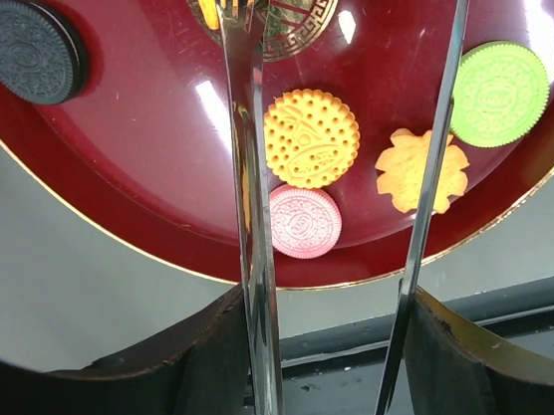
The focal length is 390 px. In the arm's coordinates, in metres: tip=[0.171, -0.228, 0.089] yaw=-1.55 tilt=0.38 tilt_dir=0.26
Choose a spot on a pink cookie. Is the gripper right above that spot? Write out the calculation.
Pink cookie: pixel (304, 222)
Where the gripper would land: (340, 214)
Gap right in the image ≈ -0.020 m
Gap up in the image ≈ -0.006 m
Image right, in the arm's axes = (cos(yaw), sin(yaw)) = (cos(-1.55), sin(-1.55)) = (0.021, -1.000)
Image up, in the arm's axes = (-sin(yaw), cos(yaw)) = (1.000, 0.021)
Move = gap right × image right + gap up × image up = -0.020 × (0.021, -1.000) + (-0.006) × (1.000, 0.021) = (-0.006, 0.020) m
Goal = tip + move = (0.171, -0.228) + (-0.006, 0.020) = (0.165, -0.208) m
Length of the move = √((-0.006)² + 0.020²) = 0.021 m
Lined up (within 0.02 m)? 0.021 ≥ 0.02, so no
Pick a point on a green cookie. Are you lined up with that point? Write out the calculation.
Green cookie: pixel (498, 95)
Where the gripper would land: (340, 214)
Gap right in the image ≈ 0.068 m
Gap up in the image ≈ 0.062 m
Image right, in the arm's axes = (cos(yaw), sin(yaw)) = (cos(-1.55), sin(-1.55)) = (0.021, -1.000)
Image up, in the arm's axes = (-sin(yaw), cos(yaw)) = (1.000, 0.021)
Move = gap right × image right + gap up × image up = 0.068 × (0.021, -1.000) + 0.062 × (1.000, 0.021) = (0.063, -0.067) m
Goal = tip + move = (0.171, -0.228) + (0.063, -0.067) = (0.234, -0.295) m
Length of the move = √(0.063² + (-0.067)²) = 0.092 m
Lined up (within 0.02 m)? 0.092 ≥ 0.02, so no
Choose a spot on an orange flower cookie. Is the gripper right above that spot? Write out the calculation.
Orange flower cookie: pixel (399, 174)
Where the gripper would land: (340, 214)
Gap right in the image ≈ 0.029 m
Gap up in the image ≈ 0.025 m
Image right, in the arm's axes = (cos(yaw), sin(yaw)) = (cos(-1.55), sin(-1.55)) = (0.021, -1.000)
Image up, in the arm's axes = (-sin(yaw), cos(yaw)) = (1.000, 0.021)
Move = gap right × image right + gap up × image up = 0.029 × (0.021, -1.000) + 0.025 × (1.000, 0.021) = (0.026, -0.028) m
Goal = tip + move = (0.171, -0.228) + (0.026, -0.028) = (0.197, -0.256) m
Length of the move = √(0.026² + (-0.028)²) = 0.038 m
Lined up (within 0.02 m)? 0.038 ≥ 0.02, so no
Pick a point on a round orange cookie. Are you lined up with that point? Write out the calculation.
Round orange cookie: pixel (311, 137)
Where the gripper would land: (340, 214)
Gap right in the image ≈ -0.014 m
Gap up in the image ≈ 0.042 m
Image right, in the arm's axes = (cos(yaw), sin(yaw)) = (cos(-1.55), sin(-1.55)) = (0.021, -1.000)
Image up, in the arm's axes = (-sin(yaw), cos(yaw)) = (1.000, 0.021)
Move = gap right × image right + gap up × image up = -0.014 × (0.021, -1.000) + 0.042 × (1.000, 0.021) = (0.042, 0.015) m
Goal = tip + move = (0.171, -0.228) + (0.042, 0.015) = (0.213, -0.213) m
Length of the move = √(0.042² + 0.015²) = 0.045 m
Lined up (within 0.02 m)? 0.045 ≥ 0.02, so no
